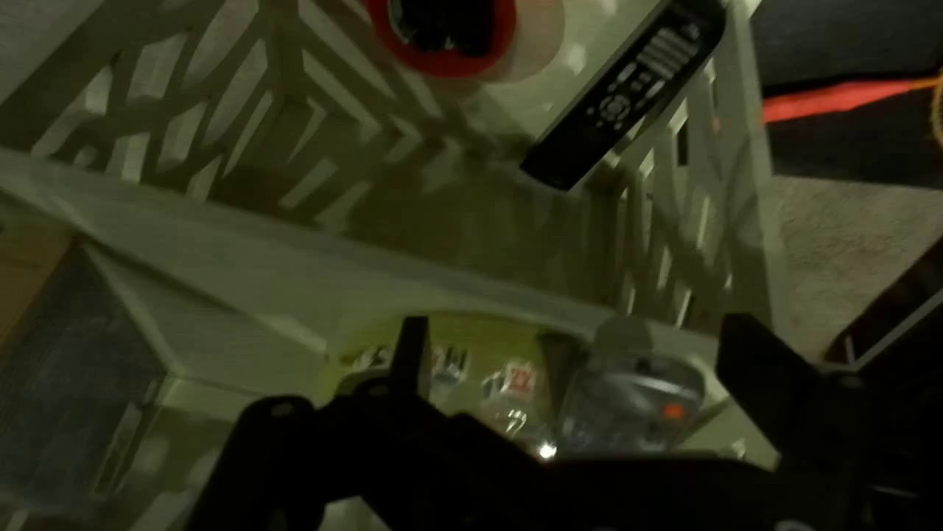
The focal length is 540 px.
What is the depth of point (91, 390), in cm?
31.0
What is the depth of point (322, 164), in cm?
55.3
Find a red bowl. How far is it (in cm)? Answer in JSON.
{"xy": [446, 63], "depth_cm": 45.4}
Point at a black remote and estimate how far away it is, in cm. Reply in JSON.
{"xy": [646, 76], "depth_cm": 45.1}
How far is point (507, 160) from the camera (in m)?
0.596
